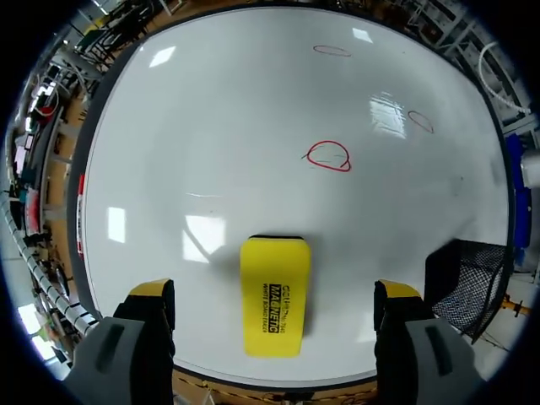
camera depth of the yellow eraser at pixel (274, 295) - 11.6 centimeters.
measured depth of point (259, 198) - 14.8 centimeters.
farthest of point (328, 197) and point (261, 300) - Point (328, 197).
